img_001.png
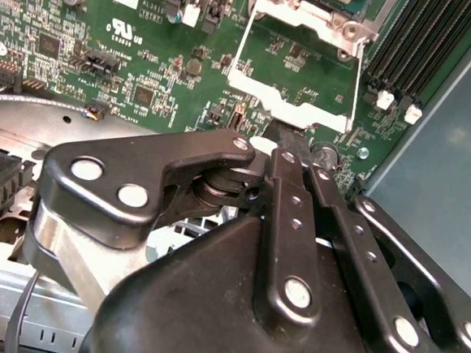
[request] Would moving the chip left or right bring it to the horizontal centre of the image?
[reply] right
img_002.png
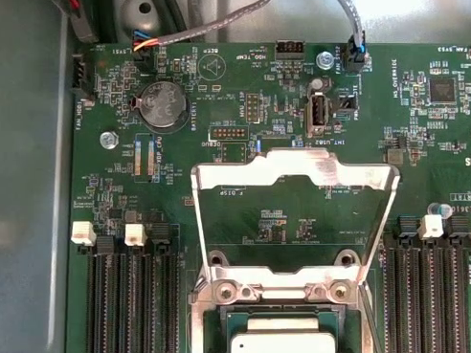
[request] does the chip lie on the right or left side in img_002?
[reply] right
